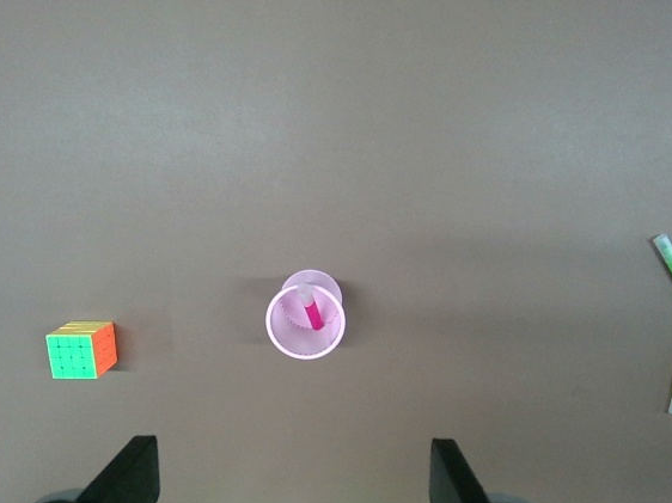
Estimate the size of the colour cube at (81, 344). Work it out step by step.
Real span: about 7.5 cm
Edge pixels: (81, 321), (81, 378)
Span in the image = 378 - 321 = 57 px
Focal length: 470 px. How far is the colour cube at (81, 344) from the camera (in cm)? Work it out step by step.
Depth = focal length * real span / span in the image = 470 * 7.5 / 57 = 61.8 cm
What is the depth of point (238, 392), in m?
0.656
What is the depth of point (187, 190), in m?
0.591
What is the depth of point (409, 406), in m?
0.651
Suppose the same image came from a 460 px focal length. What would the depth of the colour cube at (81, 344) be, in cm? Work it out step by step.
Depth = focal length * real span / span in the image = 460 * 7.5 / 57 = 60.5 cm
